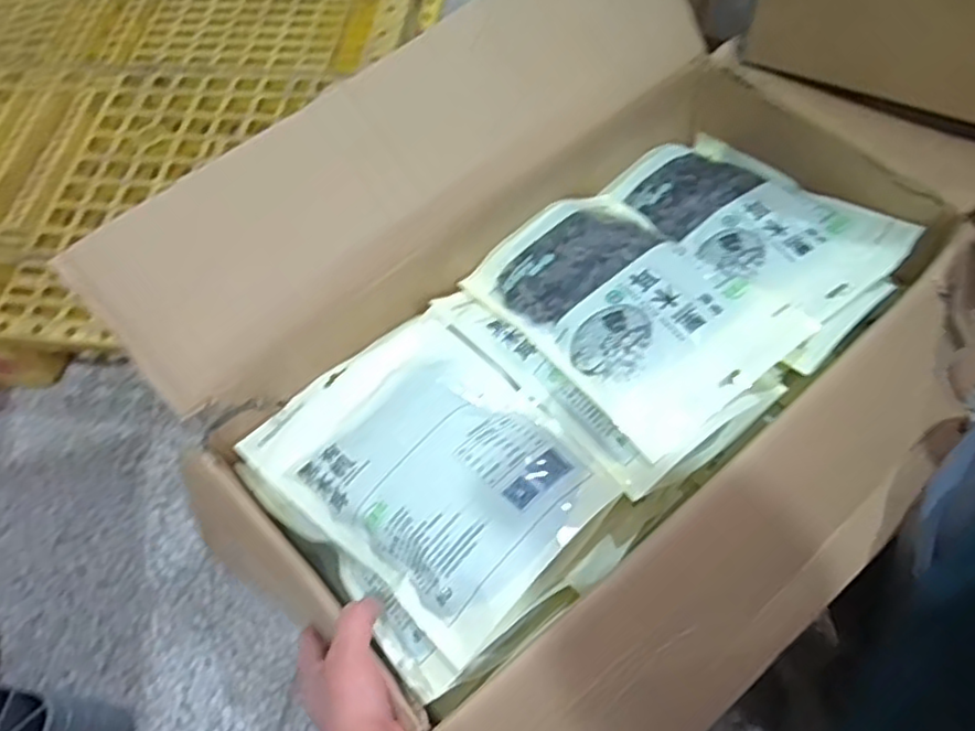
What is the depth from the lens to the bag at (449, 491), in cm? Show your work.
Opposite edges: (314, 381), (537, 579)
Real size across the line of sight ≈ 23.9 cm
Size in pixels = √((537 − 314)² + (579 − 381)²) = 298 px
Focal length ≈ 740 px
Depth = focal length × real size ÷ size in pixels = 740 × 23.9 ÷ 298 = 59.3 cm
